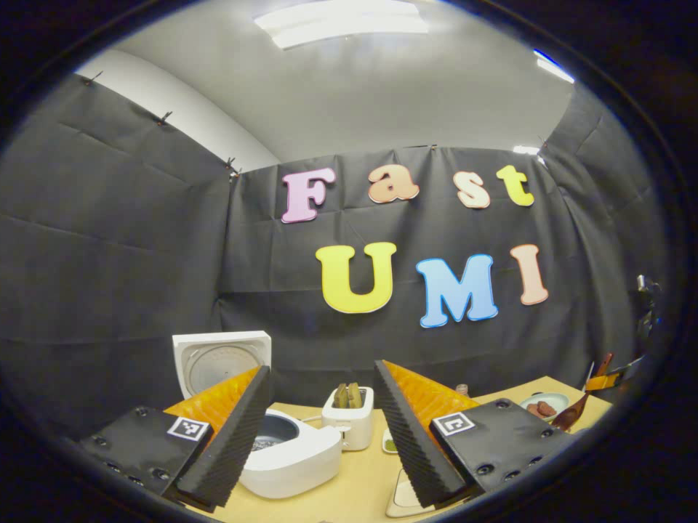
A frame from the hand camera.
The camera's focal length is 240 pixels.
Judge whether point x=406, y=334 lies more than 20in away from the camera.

yes

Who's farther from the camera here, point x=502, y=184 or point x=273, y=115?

point x=273, y=115

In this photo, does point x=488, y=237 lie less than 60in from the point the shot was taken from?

yes

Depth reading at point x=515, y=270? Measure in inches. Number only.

35

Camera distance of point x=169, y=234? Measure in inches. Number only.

31

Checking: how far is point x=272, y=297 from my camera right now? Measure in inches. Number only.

40

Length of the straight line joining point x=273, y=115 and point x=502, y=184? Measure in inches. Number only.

104

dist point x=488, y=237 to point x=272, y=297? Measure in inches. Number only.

42

